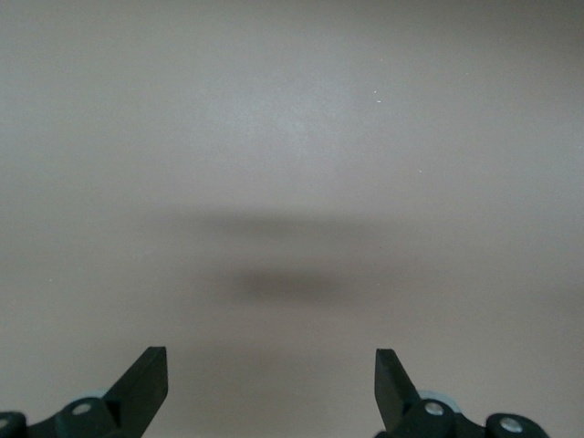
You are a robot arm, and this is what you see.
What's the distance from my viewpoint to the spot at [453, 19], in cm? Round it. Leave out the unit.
42
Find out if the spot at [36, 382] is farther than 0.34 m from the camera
yep
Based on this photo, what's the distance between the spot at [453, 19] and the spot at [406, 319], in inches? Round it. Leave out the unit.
15
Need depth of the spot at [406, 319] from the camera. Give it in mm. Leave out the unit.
477
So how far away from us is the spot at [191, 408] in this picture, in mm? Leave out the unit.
495
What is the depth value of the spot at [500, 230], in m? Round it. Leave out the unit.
0.46
